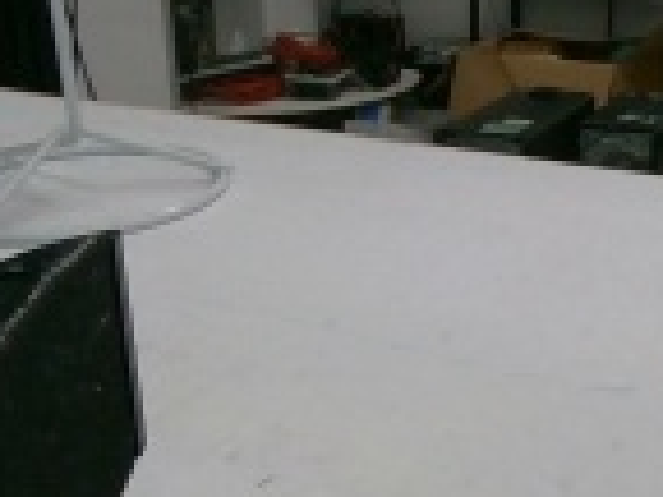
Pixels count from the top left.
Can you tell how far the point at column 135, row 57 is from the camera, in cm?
I'd estimate 241.4 cm.

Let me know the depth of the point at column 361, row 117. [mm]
I'd estimate 2758 mm.

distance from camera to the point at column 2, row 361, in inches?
Roughly 3.0 in from the viewpoint.

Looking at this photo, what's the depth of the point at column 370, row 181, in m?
Around 0.463 m.

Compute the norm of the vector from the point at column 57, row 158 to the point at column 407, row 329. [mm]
My estimate is 276 mm.

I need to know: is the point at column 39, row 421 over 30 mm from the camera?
yes

